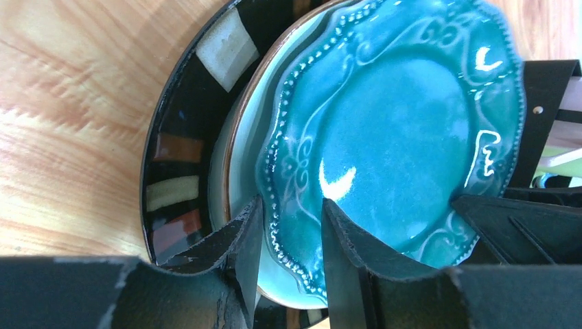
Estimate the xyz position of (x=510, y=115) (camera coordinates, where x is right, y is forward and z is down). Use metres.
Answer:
(0.146, 0.200, -0.035)

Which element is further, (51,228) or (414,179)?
(414,179)

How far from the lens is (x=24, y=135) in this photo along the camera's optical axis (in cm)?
10.9

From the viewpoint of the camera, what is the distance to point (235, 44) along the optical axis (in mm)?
126

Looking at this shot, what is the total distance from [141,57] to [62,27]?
0.089ft

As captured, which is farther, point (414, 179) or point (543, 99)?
point (543, 99)

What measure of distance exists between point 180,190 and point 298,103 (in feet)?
0.214

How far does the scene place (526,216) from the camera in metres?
0.194

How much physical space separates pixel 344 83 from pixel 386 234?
0.346ft

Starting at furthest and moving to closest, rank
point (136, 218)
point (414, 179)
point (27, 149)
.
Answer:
point (414, 179) > point (136, 218) > point (27, 149)

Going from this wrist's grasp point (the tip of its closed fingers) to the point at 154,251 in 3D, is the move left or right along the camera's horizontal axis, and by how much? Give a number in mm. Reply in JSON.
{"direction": "left", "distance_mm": 59}

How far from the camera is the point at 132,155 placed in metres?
0.133

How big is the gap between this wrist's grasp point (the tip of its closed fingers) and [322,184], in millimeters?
21

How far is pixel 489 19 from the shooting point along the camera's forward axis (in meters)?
0.165

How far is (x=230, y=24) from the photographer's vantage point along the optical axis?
0.120 m

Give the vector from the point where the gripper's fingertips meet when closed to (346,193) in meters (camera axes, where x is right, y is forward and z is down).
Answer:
(0.031, 0.022, -0.002)

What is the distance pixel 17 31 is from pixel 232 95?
7.6 centimetres

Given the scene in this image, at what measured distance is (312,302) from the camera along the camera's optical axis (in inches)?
6.70

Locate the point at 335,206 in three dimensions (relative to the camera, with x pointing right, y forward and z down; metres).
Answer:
(0.016, 0.126, 0.017)

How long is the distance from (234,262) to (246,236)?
0.075 feet

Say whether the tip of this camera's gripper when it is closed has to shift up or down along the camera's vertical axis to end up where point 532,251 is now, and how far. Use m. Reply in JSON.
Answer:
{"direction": "down", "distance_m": 0.038}

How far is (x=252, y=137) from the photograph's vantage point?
0.128 metres

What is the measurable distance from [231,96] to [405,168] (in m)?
0.119

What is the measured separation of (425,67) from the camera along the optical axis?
174 millimetres

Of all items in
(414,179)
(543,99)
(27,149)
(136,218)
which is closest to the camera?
(27,149)

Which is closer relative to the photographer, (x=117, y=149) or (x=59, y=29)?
(x=59, y=29)

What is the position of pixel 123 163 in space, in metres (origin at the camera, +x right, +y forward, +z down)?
(-0.077, 0.132, -0.002)
